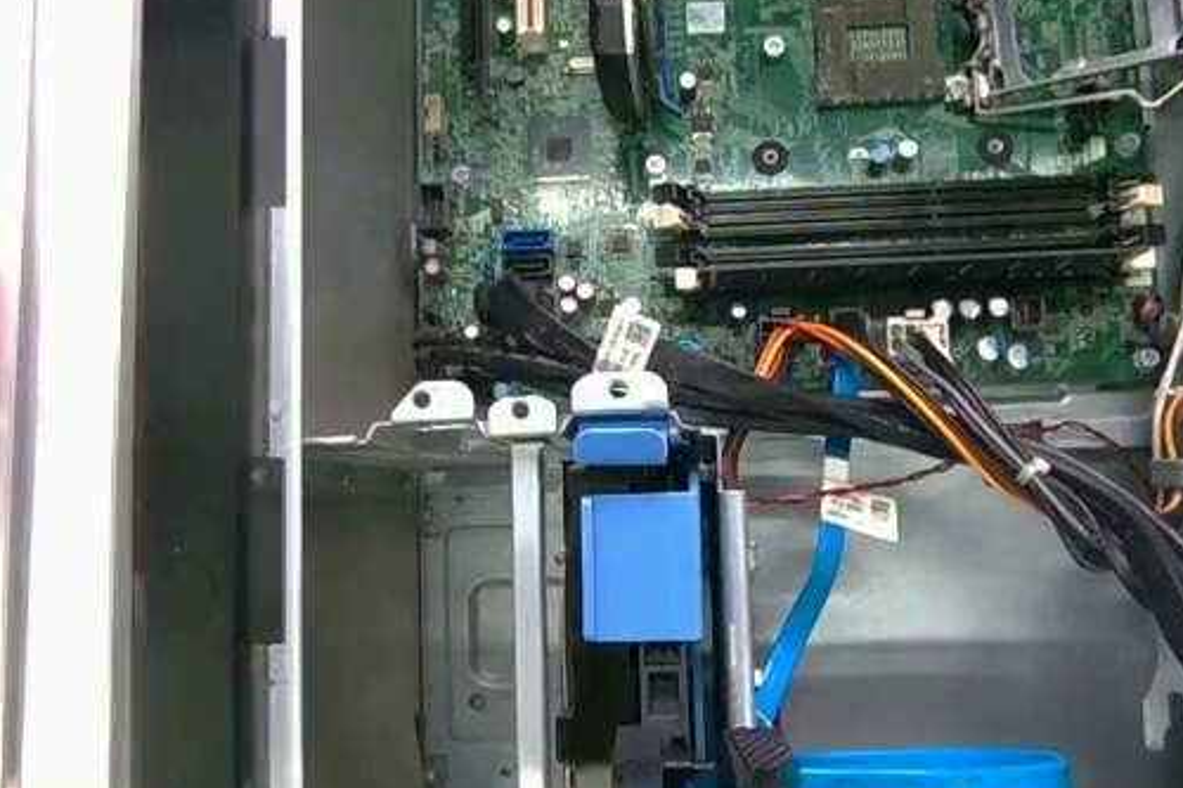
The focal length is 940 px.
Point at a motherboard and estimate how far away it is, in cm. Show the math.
Position in the image: (748, 79)
Endpoints: (423, 105), (1142, 110)
Apparent span = √((1142 − 423)² + (110 − 105)²) = 719 px
Physical span ≈ 24.4 cm
Depth = focal length × physical span / apparent span = 940 × 24.4 / 719 = 31.9 cm
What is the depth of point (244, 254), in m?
0.16
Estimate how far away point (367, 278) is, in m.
0.26
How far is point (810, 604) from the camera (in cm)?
25.6
